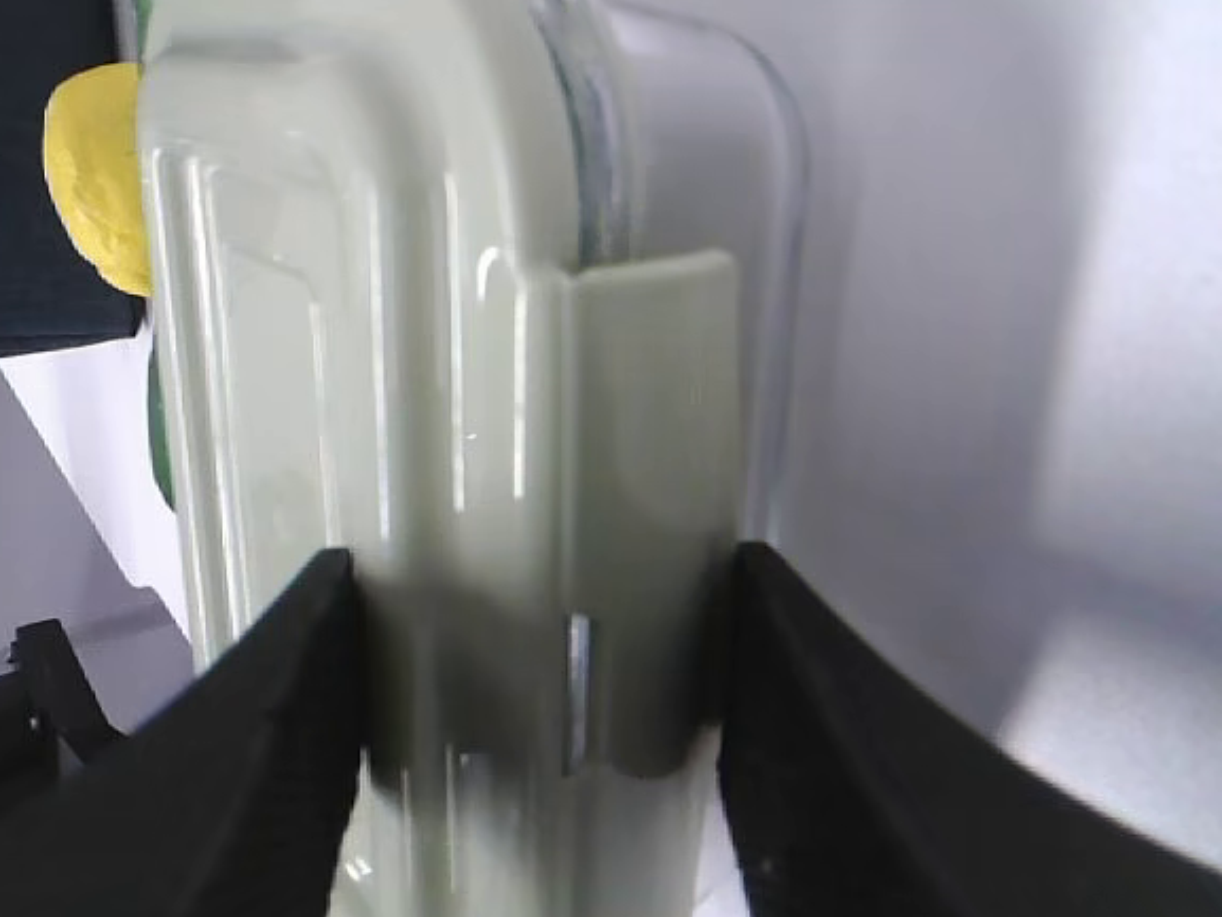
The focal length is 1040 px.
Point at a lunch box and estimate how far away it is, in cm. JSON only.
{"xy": [418, 350], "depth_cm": 9.8}
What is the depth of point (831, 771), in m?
0.08
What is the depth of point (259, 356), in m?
0.13
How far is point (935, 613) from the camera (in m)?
0.13
